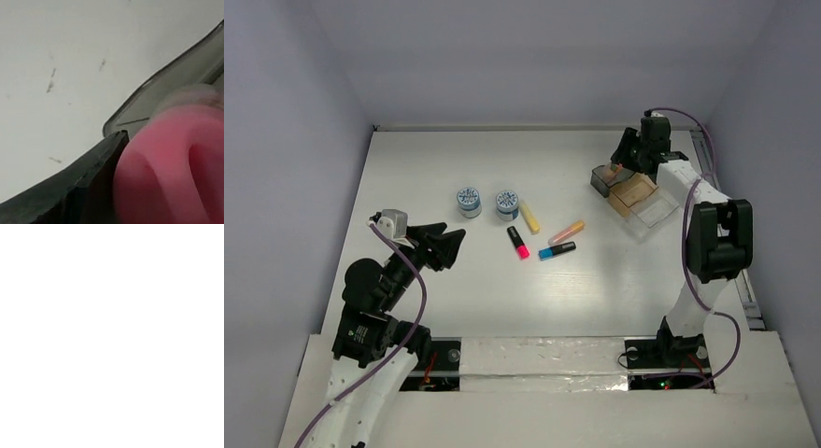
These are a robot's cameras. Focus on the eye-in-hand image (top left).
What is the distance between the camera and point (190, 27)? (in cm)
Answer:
Approx. 26.5 centimetres.
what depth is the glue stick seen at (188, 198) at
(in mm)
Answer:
Approx. 112 millimetres.
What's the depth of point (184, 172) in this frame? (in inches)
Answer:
Approx. 4.4 inches.
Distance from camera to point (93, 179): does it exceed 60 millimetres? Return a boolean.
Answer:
True
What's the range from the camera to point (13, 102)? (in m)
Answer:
Approx. 0.336 metres.
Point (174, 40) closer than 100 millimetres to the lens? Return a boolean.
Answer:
False
